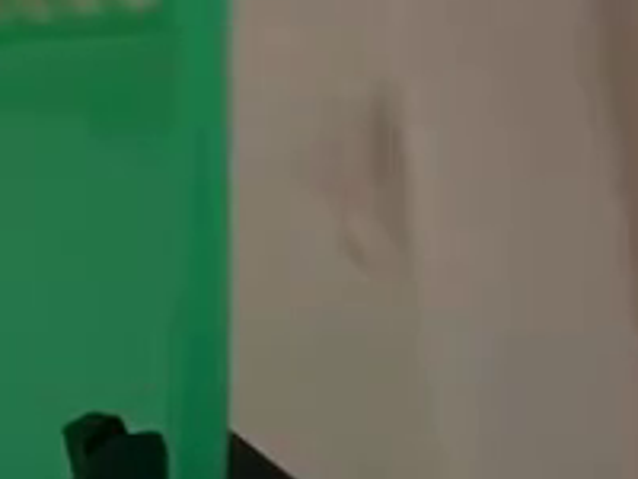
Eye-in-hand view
Can you see whether the spot at pixel (x=368, y=317) or the spot at pixel (x=90, y=244) is farther from the camera?
Probably the spot at pixel (x=368, y=317).
Estimate the distance from the camera to the spot at pixel (x=381, y=381).
Looks like 207 mm.
Work out how far the spot at pixel (x=591, y=199) is from the camera's viewpoint.
I'd estimate 228 mm.
